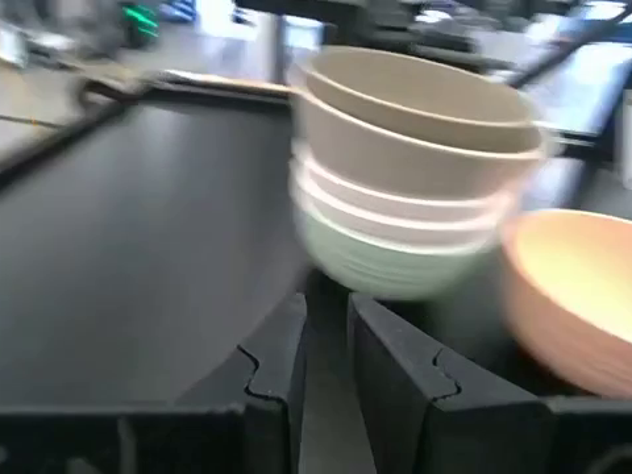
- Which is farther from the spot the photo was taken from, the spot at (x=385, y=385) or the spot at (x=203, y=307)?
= spot at (x=203, y=307)
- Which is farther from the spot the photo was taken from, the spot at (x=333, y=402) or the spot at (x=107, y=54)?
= spot at (x=107, y=54)
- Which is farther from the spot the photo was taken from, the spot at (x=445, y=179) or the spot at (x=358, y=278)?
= spot at (x=358, y=278)
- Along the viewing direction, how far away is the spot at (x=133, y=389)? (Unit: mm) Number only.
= 241
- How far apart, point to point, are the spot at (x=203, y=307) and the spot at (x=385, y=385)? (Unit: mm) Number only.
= 246
